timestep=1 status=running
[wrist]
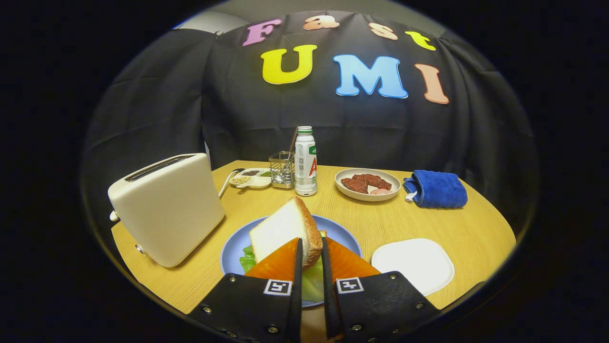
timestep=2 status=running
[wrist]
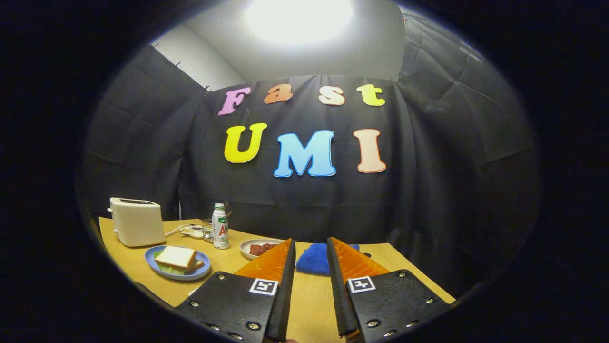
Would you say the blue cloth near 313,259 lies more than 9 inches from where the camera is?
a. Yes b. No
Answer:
a
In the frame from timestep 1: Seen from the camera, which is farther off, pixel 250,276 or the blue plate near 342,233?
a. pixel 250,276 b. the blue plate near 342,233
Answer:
b
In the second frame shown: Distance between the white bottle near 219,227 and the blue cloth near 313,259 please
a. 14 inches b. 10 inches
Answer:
a
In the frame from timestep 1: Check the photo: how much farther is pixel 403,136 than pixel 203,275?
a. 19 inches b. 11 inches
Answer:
a
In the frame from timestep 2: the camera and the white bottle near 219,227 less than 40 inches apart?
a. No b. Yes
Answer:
b
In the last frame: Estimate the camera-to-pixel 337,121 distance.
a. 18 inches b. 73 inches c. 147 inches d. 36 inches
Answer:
d
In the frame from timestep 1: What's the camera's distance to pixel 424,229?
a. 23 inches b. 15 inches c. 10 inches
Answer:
c
